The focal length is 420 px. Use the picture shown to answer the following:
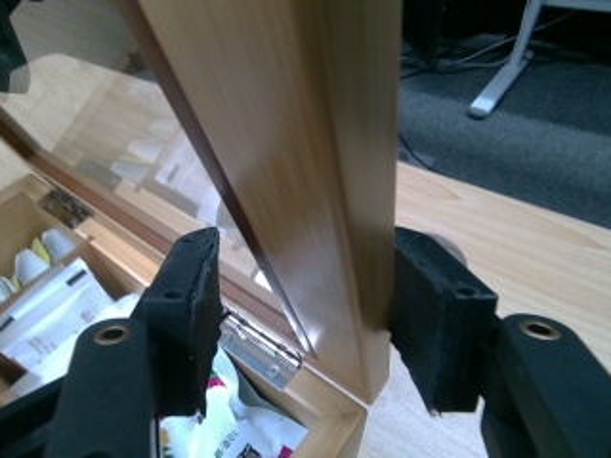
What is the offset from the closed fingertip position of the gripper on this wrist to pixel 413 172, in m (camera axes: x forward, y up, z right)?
(0.220, 0.051, 0.085)

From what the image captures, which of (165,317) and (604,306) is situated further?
(604,306)

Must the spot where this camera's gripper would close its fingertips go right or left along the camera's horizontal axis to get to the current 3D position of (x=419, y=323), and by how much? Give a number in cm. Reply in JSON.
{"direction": "right", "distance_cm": 2.4}

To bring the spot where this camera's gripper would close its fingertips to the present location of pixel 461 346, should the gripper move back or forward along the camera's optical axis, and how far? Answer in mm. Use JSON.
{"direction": "back", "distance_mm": 36}

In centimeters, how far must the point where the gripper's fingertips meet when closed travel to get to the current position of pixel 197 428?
8.6

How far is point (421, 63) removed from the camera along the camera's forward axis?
1.769 meters

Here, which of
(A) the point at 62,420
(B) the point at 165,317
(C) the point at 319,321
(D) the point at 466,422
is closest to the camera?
(A) the point at 62,420

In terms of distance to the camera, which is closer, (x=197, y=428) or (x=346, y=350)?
(x=346, y=350)

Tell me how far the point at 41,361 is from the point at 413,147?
4.425 ft

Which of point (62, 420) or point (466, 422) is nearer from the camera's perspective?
point (62, 420)

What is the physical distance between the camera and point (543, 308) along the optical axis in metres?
0.249

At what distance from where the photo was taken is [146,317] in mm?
66

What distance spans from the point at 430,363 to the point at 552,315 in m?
0.203

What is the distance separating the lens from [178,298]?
0.067 metres

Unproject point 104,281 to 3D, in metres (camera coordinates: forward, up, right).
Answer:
(0.199, -0.026, -0.101)

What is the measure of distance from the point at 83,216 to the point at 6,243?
2.47 inches

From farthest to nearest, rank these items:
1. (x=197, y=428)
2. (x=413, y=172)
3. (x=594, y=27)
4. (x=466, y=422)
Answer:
(x=594, y=27) → (x=413, y=172) → (x=466, y=422) → (x=197, y=428)

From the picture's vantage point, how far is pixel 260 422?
0.150m

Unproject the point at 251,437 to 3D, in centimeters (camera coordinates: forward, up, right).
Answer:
(14.7, -7.5, -2.0)

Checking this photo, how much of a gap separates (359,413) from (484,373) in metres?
0.074

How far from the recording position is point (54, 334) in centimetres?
18.1

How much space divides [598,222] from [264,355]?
4.181ft

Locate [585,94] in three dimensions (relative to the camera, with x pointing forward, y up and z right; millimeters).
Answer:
(1563, 479, 987)

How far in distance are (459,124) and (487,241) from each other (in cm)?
130.6

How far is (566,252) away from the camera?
27.6cm

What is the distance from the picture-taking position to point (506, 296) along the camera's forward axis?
0.836ft

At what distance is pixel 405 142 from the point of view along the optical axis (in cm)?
142.1
